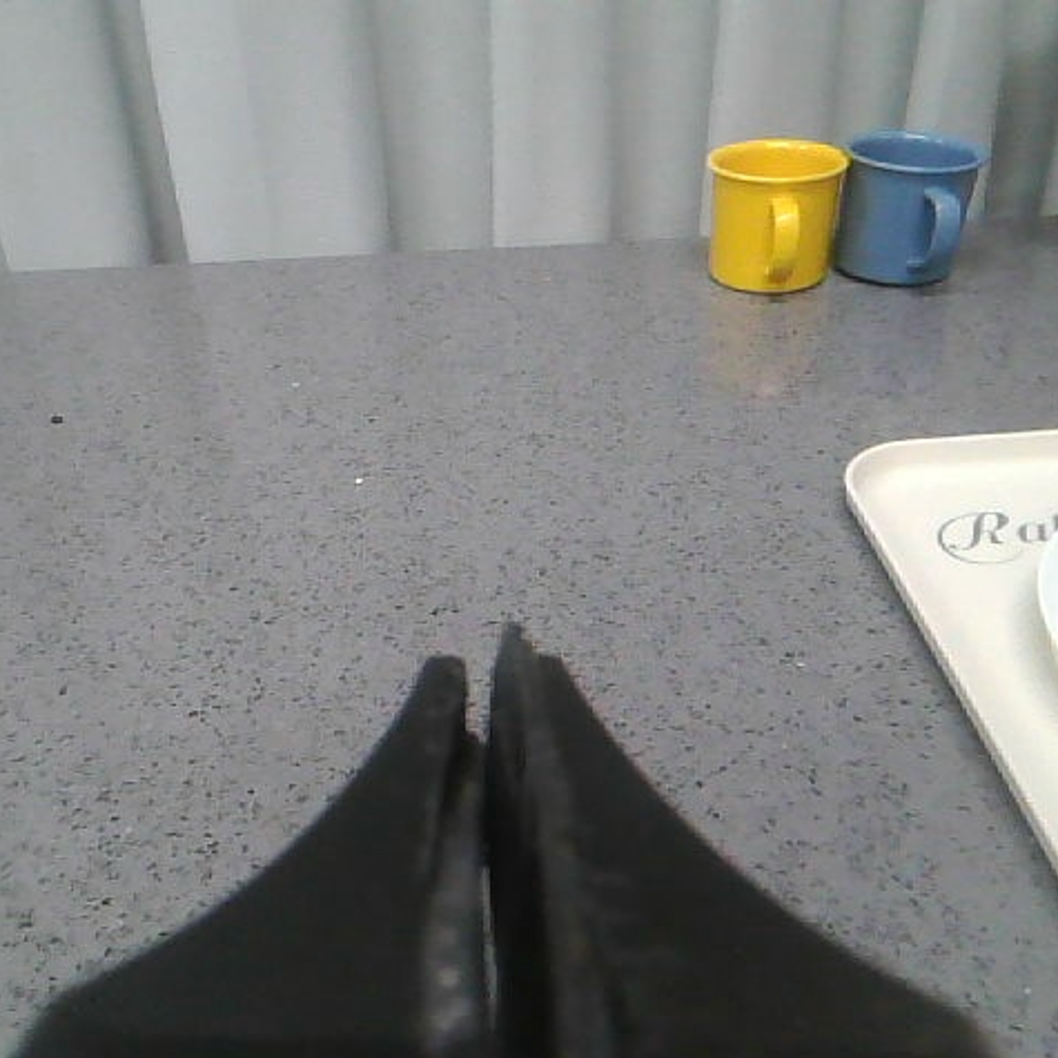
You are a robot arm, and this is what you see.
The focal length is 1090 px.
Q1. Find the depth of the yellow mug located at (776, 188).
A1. That's 58.3 centimeters.

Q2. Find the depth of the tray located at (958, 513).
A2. That's 42.3 centimeters.

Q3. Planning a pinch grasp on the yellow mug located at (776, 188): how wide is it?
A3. 6.7 centimeters wide.

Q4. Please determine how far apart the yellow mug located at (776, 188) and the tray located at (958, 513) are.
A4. They're about 23.4 centimeters apart.

